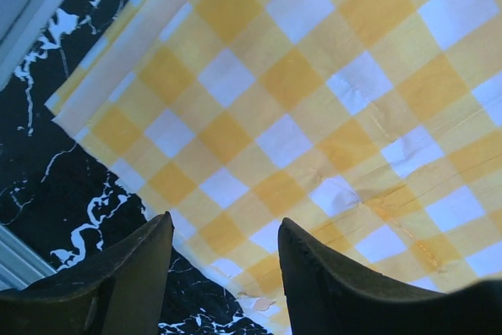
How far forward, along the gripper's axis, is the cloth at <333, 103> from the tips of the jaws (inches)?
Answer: 2.7 in.
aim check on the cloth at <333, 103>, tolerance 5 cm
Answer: No.
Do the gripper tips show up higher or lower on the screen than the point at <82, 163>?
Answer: Lower.
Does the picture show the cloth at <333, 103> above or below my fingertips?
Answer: Above.
